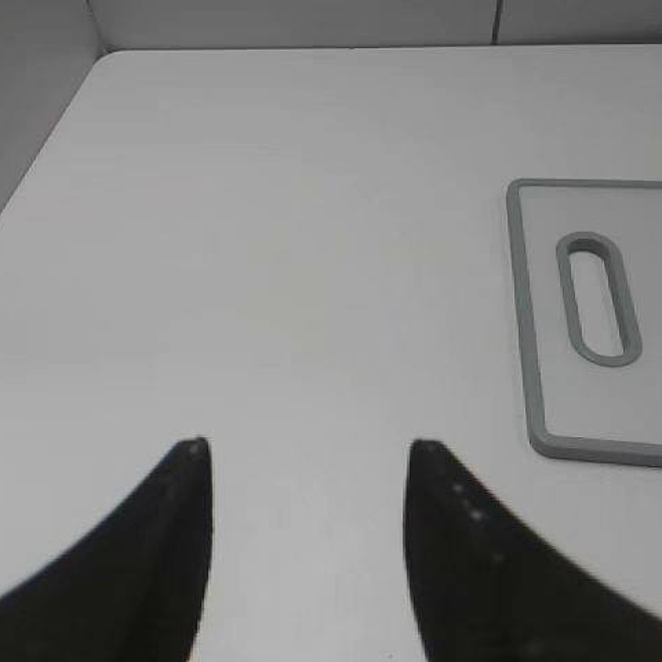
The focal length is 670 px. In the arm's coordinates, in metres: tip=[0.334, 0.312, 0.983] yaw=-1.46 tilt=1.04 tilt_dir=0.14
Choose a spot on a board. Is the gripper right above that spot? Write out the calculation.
Board: at (539, 400)
Spot straight below the gripper: below the image
Gap right in the image ≈ 0.123 m
Gap up in the image ≈ 0.149 m
Image right, in the arm's axes = (cos(yaw), sin(yaw)) = (cos(-1.46), sin(-1.46)) = (0.111, -0.994)
Image up, in the arm's axes = (-sin(yaw), cos(yaw)) = (0.994, 0.111)
Move = gap right × image right + gap up × image up = 0.123 × (0.111, -0.994) + 0.149 × (0.994, 0.111) = (0.162, -0.106) m
New position = tip + move = (0.334, 0.312) + (0.162, -0.106) = (0.496, 0.206) m
Distance to move = √(0.162² + (-0.106)²) = 0.194 m
Lined up (within 0.02 m)? 0.194 ≥ 0.02, so no
